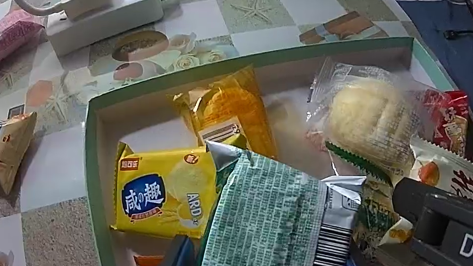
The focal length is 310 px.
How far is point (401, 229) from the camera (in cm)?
13.7
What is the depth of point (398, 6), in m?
0.320
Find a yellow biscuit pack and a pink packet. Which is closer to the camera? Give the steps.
Yellow biscuit pack: at (165, 193), depth: about 15.9 cm
Pink packet: at (20, 27), depth: about 22.2 cm
Comparison: 15.9 < 22.2
Closer: yellow biscuit pack
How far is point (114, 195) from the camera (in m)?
0.174
